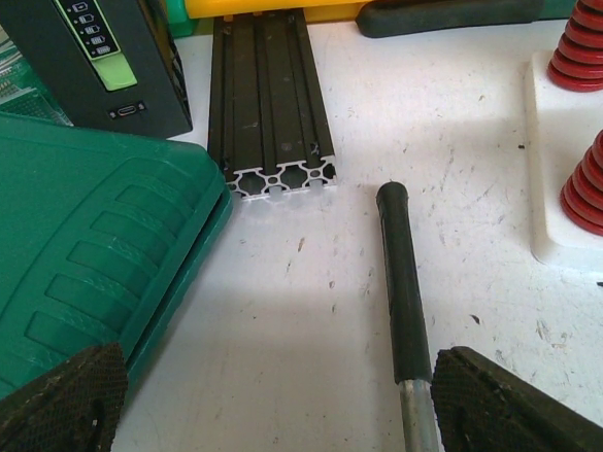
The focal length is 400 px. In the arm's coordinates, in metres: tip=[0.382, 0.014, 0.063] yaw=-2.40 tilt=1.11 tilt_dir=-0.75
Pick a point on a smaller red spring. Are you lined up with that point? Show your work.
Smaller red spring: at (580, 198)
Where the gripper would land if it went straight down: (307, 420)
Gap right in the picture ≈ 0.105 m
Gap up in the picture ≈ 0.065 m
Picture right, in the arm's axes = (cos(yaw), sin(yaw)) = (cos(-2.40), sin(-2.40)) = (-0.737, -0.675)
Picture up, in the arm's axes = (-sin(yaw), cos(yaw)) = (0.675, -0.737)
Move = gap right * picture right + gap up * picture up = 0.105 * (-0.737, -0.675) + 0.065 * (0.675, -0.737) = (-0.034, -0.119) m
Target = tip + move = (0.382, 0.014) + (-0.034, -0.119) = (0.348, -0.105) m
Distance to move = sqrt((-0.034)^2 + (-0.119)^2) = 0.124 m
Lined up (within 0.02 m)? 0.124 >= 0.02, so no
